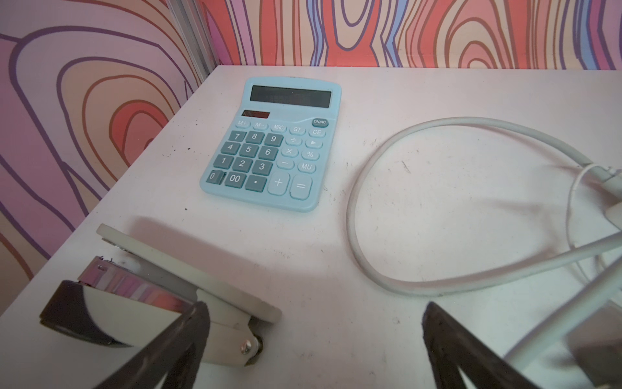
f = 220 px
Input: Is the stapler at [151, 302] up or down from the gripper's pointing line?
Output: down
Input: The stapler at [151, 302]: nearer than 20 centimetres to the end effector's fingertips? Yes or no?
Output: yes
